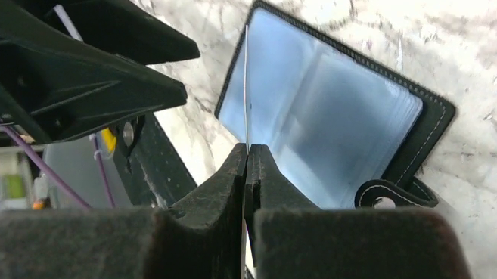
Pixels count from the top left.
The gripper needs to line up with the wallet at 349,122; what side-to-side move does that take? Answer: Looks like 5.3 cm right.
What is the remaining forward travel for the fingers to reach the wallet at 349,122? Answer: 2.9 cm or so.
